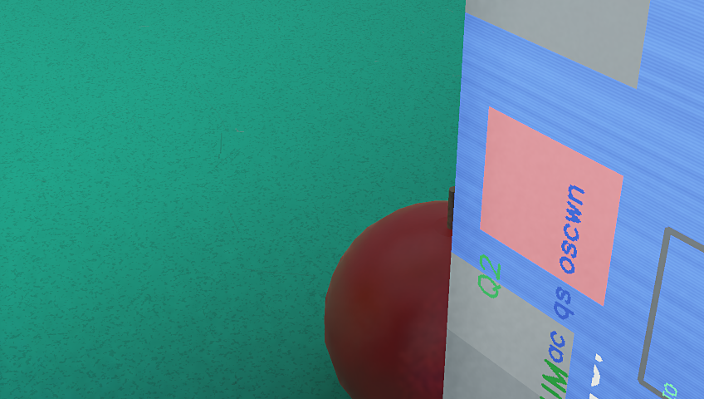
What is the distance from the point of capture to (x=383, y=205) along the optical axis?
36.5 centimetres

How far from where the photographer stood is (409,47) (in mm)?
467

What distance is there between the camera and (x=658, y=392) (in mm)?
156

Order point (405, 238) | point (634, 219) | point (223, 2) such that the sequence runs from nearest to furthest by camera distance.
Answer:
point (634, 219), point (405, 238), point (223, 2)

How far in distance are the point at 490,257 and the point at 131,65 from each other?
0.305 m

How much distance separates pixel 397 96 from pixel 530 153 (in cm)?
27.1

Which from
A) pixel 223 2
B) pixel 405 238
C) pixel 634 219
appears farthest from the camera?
pixel 223 2

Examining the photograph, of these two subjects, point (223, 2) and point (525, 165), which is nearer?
point (525, 165)

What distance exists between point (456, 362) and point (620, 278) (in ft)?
0.156

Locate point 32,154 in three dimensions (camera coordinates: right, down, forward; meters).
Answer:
(-0.113, -0.016, 0.393)

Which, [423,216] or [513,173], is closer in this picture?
[513,173]

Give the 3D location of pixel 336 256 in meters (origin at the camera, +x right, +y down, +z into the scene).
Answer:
(-0.005, 0.017, 0.341)

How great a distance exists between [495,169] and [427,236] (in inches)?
3.41

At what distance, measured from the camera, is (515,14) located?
0.502 feet

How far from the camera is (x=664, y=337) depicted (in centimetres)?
15.2

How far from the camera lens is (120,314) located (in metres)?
0.317

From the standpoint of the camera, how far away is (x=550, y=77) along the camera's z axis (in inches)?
5.98

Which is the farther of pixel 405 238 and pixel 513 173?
pixel 405 238

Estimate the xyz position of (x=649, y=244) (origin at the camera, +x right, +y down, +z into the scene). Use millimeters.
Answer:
(40, 6, 148)

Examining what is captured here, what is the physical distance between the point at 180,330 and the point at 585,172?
182mm

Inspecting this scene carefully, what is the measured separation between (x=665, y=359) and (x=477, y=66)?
0.049m

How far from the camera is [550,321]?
0.558 ft

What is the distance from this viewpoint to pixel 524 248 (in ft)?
0.554
